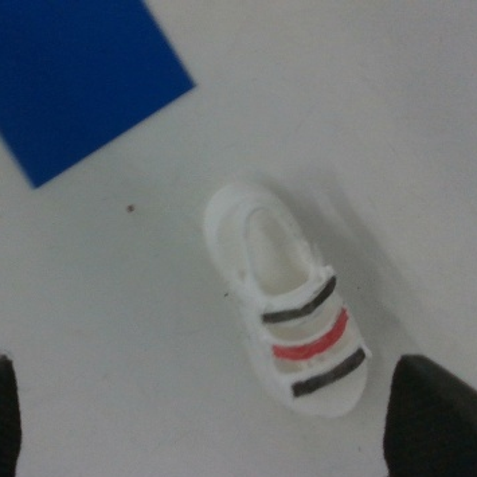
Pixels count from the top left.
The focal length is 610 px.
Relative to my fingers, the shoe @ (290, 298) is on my right.
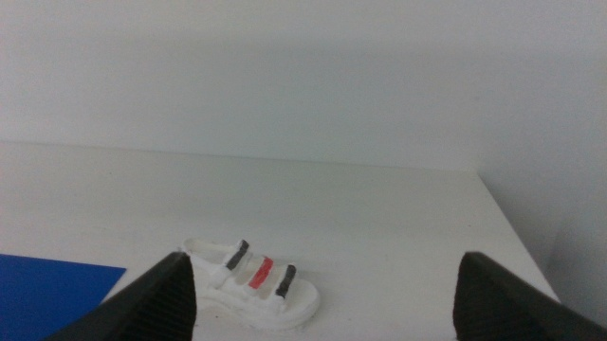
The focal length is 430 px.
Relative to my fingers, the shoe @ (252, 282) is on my left.
